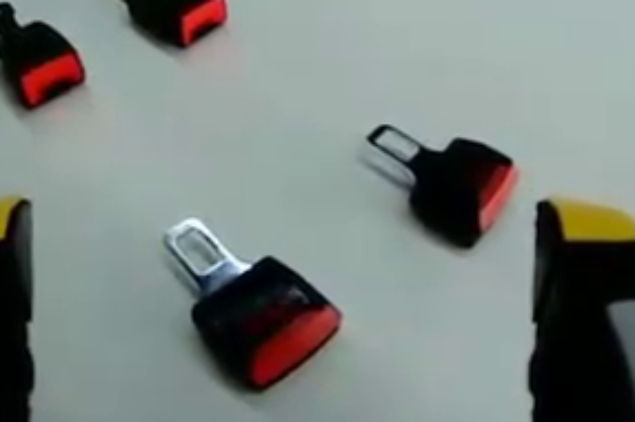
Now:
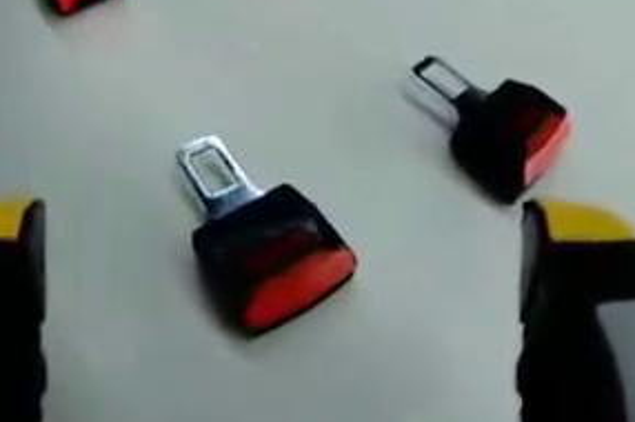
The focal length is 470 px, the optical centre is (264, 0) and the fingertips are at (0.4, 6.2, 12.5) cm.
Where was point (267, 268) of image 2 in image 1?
[262, 332]
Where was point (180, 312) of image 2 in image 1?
[190, 378]
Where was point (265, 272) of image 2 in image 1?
[261, 335]
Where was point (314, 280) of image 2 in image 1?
[305, 338]
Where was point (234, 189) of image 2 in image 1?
[221, 266]
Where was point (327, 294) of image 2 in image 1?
[319, 347]
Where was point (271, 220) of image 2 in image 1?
[260, 290]
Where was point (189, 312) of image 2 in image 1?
[198, 377]
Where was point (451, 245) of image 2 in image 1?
[422, 294]
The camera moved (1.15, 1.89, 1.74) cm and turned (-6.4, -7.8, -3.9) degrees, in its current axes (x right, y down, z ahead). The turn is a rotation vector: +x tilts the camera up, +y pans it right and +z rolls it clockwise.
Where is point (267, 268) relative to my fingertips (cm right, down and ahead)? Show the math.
Same point in image 1: (262, 332)
Lens distortion: too large to triangulate
Estimated depth ≈ 14.1 cm
Right of the camera ≈ 0.1 cm
Down from the camera ≈ 9.1 cm
Offset = (right, down, depth) - fingertips = (0.1, 9.1, 14.1) - (0.4, 6.2, 12.5) = (-0.3, 2.9, 1.6) cm
Between the fingers? no
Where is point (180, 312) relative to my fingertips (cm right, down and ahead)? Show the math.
Same point in image 1: (190, 378)
Lens distortion: too large to triangulate
Estimated depth ≈ 15.0 cm
Right of the camera ≈ -3.2 cm
Down from the camera ≈ 12.0 cm
Offset = (right, down, depth) - fingertips = (-3.2, 12.0, 15.0) - (0.4, 6.2, 12.5) = (-3.6, 5.8, 2.5) cm
Between the fingers? no
